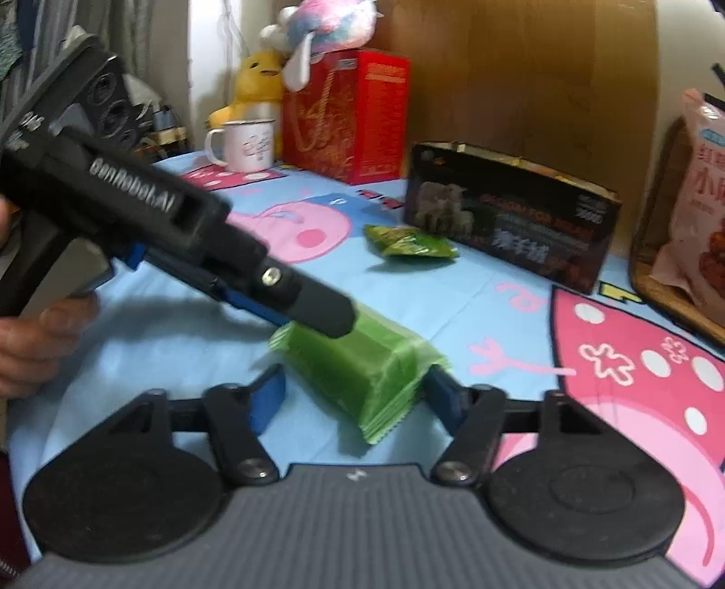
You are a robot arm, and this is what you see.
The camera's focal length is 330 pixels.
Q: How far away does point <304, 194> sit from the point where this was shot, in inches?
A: 16.1in.
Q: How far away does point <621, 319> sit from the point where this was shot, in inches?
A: 8.2in.
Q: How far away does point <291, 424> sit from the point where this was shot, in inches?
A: 5.5in.
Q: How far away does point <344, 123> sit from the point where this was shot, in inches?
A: 17.1in.
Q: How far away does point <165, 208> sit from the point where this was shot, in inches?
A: 2.9in.
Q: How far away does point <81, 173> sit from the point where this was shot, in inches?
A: 2.8in.
